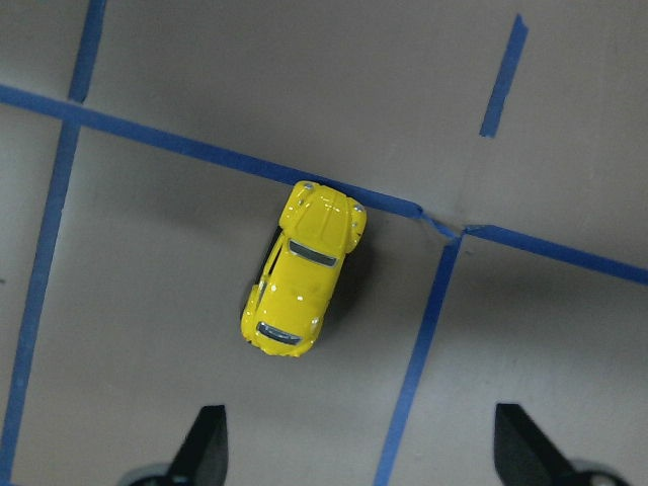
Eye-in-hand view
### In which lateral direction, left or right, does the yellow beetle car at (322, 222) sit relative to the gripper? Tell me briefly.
Left.

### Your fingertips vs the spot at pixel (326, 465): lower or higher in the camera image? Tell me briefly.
In the camera image, the fingertips appear higher than the spot at pixel (326, 465).

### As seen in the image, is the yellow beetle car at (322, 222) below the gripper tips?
No.

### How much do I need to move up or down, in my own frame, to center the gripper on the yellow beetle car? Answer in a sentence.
Moving 2.3 inches up aligns it.

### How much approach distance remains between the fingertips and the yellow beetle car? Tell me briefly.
Something like 4.3 inches.

